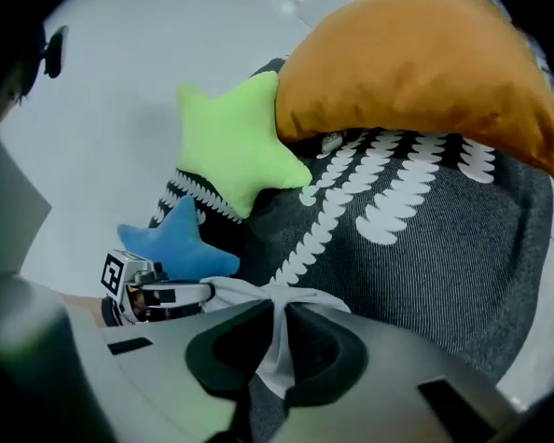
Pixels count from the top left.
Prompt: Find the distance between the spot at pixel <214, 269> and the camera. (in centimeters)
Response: 34.4

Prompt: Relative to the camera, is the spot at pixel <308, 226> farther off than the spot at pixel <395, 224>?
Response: yes

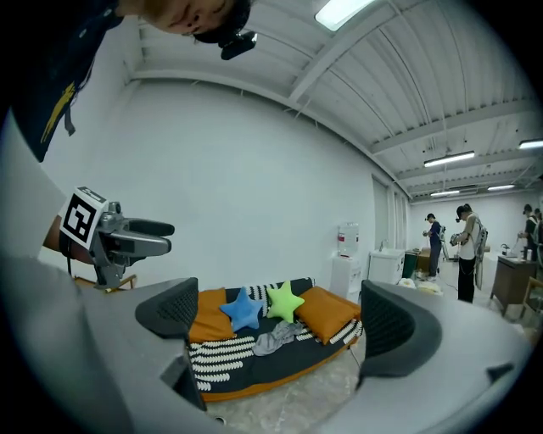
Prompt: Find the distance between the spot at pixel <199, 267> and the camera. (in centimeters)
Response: 91.9

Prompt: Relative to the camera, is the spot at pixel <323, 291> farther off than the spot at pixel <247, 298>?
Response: yes

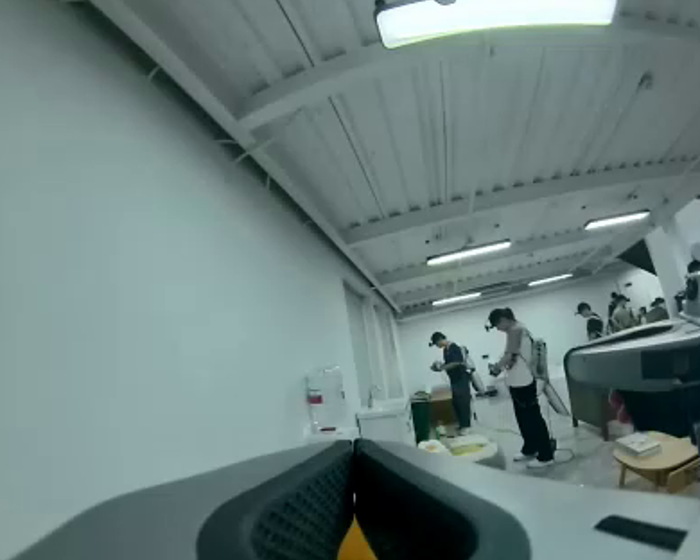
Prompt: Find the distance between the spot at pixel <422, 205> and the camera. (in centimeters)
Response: 324.4

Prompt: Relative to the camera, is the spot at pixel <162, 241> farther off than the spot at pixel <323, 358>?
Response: no

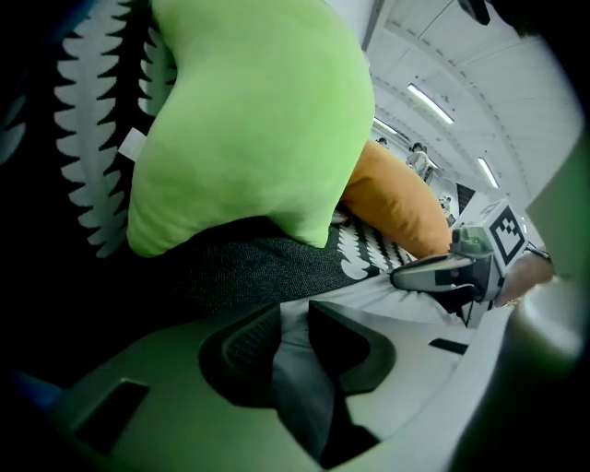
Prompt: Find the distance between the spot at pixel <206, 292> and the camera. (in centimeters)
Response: 9.8

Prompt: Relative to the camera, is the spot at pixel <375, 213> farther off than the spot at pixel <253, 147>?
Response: yes

